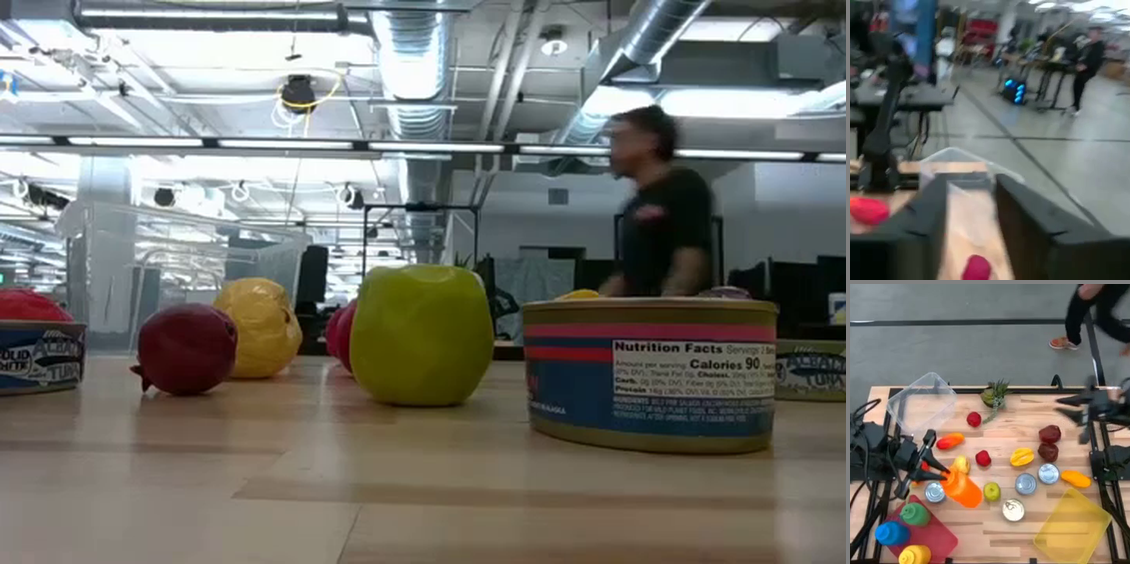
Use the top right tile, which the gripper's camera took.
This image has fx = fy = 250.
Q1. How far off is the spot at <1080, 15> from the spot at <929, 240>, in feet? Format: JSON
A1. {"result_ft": 22.2}

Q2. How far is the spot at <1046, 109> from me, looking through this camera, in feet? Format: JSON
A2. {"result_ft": 17.7}

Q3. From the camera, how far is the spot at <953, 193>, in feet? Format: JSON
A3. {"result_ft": 2.0}

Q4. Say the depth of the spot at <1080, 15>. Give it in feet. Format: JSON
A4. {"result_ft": 19.4}

